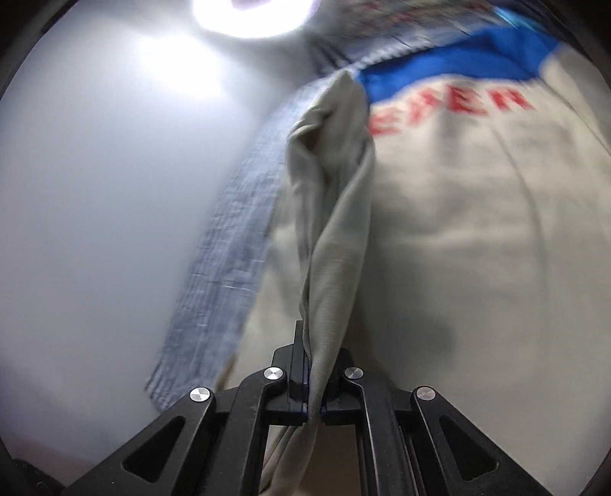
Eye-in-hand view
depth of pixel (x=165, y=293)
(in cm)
Roughly 41 cm

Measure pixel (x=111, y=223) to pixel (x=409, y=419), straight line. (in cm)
Roughly 49 cm

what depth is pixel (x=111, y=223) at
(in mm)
Roughly 321 mm

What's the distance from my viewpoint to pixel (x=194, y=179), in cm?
Roughly 44 cm

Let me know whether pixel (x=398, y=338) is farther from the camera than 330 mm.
No

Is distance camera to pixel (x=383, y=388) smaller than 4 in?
Yes

